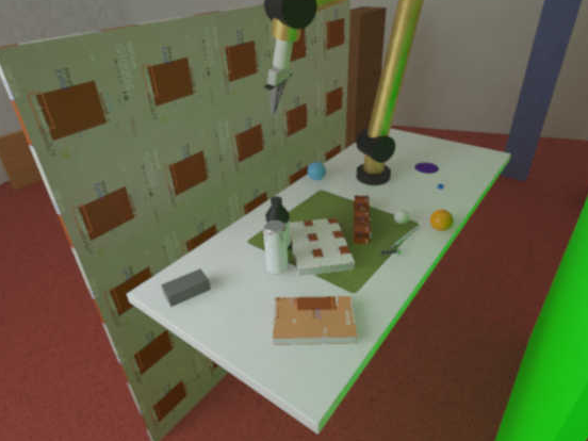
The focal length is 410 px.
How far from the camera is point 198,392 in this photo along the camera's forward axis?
5.503 feet

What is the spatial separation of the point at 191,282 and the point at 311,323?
303mm

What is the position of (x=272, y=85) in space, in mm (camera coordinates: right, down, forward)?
(-56, -344, 1039)

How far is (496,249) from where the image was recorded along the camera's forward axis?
8.060ft

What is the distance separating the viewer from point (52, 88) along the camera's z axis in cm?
88.1

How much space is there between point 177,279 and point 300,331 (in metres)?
0.33

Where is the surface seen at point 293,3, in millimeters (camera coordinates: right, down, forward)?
(-1, -482, 903)

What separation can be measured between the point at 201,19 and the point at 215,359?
2.931 feet

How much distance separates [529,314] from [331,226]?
1443mm

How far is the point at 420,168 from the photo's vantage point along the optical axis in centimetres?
147.2

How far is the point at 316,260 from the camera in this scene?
1.03 metres

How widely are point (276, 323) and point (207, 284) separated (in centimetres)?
21.1

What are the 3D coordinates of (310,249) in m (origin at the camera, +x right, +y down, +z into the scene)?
(0.043, 0.077, 1.069)

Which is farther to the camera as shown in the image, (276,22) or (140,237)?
(140,237)

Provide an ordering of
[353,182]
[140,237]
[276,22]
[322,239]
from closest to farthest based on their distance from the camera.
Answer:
[276,22]
[322,239]
[140,237]
[353,182]

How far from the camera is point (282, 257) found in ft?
3.27

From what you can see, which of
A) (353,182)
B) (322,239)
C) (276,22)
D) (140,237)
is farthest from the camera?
(353,182)

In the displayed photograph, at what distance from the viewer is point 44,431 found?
5.300ft

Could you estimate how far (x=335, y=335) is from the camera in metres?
0.83

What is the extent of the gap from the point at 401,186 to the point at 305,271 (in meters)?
0.55

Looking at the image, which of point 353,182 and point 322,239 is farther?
point 353,182

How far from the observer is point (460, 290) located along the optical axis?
2.18 meters
